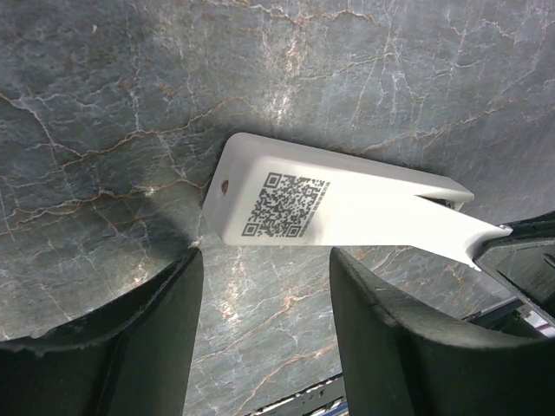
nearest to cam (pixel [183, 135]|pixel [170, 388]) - pixel [170, 388]
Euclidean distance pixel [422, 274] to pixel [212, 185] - 211 mm
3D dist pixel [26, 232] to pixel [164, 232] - 43 mm
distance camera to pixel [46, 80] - 90 mm
